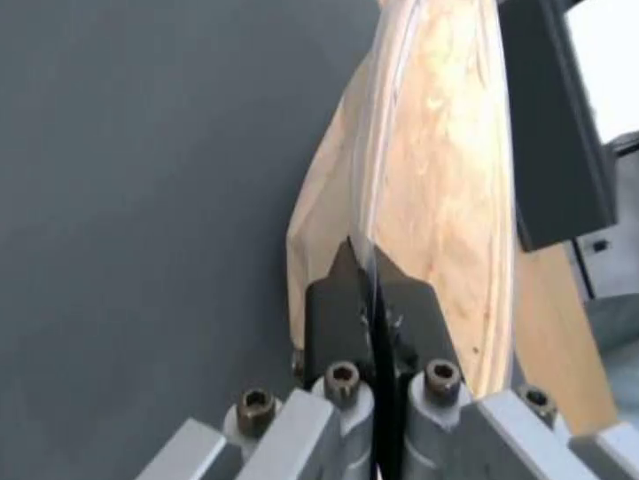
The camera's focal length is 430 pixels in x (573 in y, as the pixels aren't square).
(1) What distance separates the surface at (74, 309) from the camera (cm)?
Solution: I'd estimate 14.9 cm.
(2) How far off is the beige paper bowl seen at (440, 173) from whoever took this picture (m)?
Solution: It's roughly 0.205 m from the lens.
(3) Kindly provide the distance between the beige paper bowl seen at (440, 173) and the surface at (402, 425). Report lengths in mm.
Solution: Looks like 124 mm.
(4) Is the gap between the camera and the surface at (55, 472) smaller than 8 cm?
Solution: No.
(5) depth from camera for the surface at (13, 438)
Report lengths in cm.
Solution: 12.9 cm or so.
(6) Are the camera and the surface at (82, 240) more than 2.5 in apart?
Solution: Yes.
